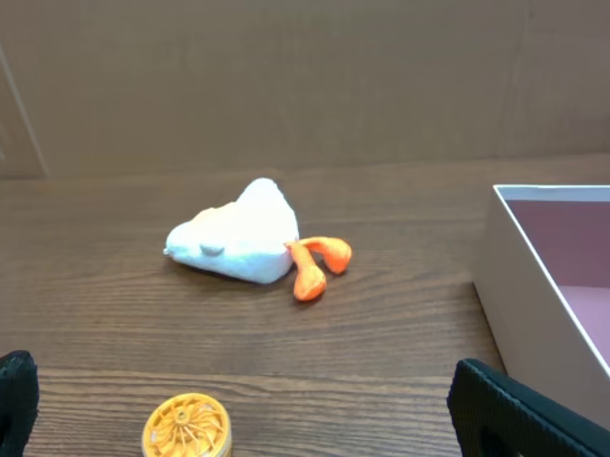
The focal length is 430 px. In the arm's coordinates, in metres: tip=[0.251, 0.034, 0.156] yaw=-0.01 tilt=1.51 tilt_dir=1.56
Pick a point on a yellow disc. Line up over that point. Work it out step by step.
Yellow disc: at (188, 423)
Going straight down, the gripper lands: below the image
Gap right in the image ≈ -0.046 m
Gap up in the image ≈ 0.090 m
Image right, in the arm's axes = (cos(yaw), sin(yaw)) = (cos(-0.01), sin(-0.01)) = (1.000, -0.010)
Image up, in the arm's axes = (-sin(yaw), cos(yaw)) = (0.010, 1.000)
Move = gap right · image right + gap up · image up = -0.046 · (1.000, -0.010) + 0.090 · (0.010, 1.000) = (-0.045, 0.090) m
Target = tip + move = (0.251, 0.034) + (-0.045, 0.090) = (0.206, 0.124) m
Distance to move = √((-0.045)² + 0.090²) = 0.101 m
Already lined up (within 0.02 m)? 0.101 ≥ 0.02, so no
